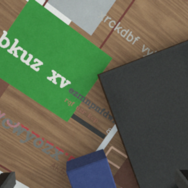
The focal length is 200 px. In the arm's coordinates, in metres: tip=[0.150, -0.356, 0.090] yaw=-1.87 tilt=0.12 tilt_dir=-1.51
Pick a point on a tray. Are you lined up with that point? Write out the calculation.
Tray: at (173, 116)
Where the gripper would land: (84, 132)
Gap right in the image: about 0.074 m
Gap up in the image: about 0.011 m
Image right, in the arm's axes = (cos(yaw), sin(yaw)) = (cos(-1.87), sin(-1.87)) = (-0.295, -0.956)
Image up, in the arm's axes = (-sin(yaw), cos(yaw)) = (0.956, -0.295)
Move = gap right * image right + gap up * image up = 0.074 * (-0.295, -0.956) + 0.011 * (0.956, -0.295) = (-0.011, -0.074) m
Target = tip + move = (0.150, -0.356) + (-0.011, -0.074) = (0.139, -0.430) m
Distance to move = sqrt((-0.011)^2 + (-0.074)^2) = 0.075 m
Lined up (within 0.02 m)? 0.075 >= 0.02, so no
